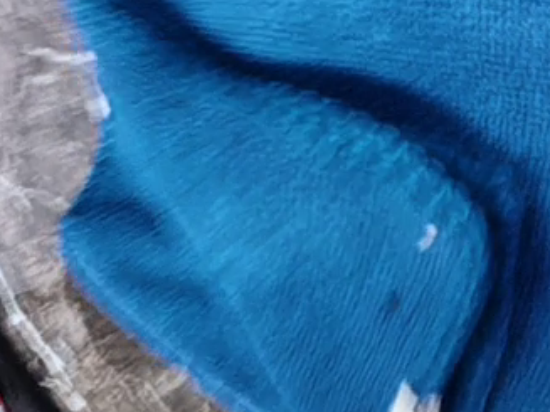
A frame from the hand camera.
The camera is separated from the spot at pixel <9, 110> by 21 centimeters.
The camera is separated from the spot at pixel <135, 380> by 20 centimeters.
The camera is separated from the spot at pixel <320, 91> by 8 centimeters.
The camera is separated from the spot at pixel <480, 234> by 7 centimeters.
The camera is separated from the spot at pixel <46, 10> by 17 centimeters.
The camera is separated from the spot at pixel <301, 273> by 9 centimeters.
